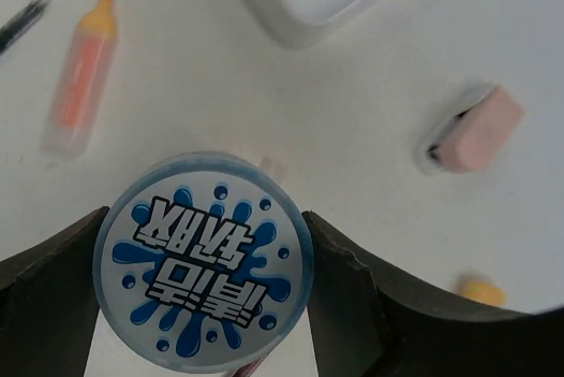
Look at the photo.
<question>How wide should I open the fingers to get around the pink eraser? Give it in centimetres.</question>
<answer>2.7 cm</answer>
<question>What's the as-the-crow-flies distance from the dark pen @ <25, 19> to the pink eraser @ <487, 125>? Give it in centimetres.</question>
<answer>28.1 cm</answer>
